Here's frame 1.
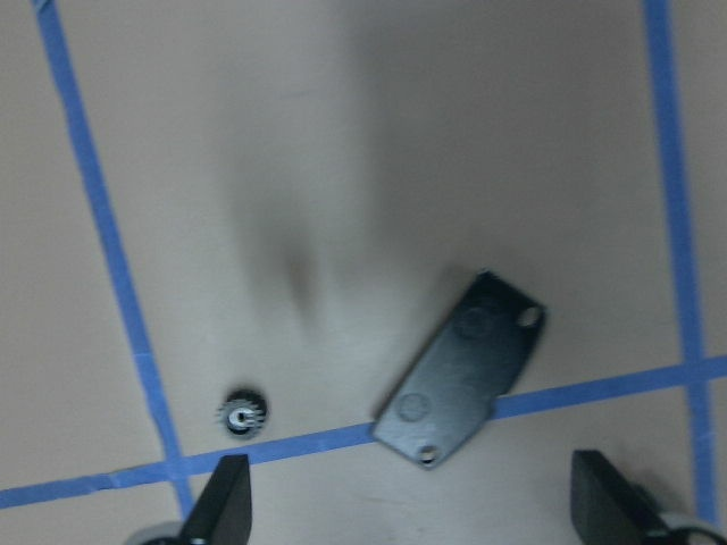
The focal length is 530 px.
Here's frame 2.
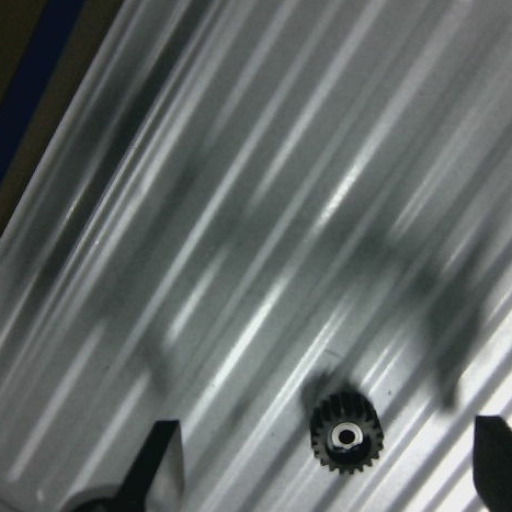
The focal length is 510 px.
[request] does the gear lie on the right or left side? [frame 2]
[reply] right
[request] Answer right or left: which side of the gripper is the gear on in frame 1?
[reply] left
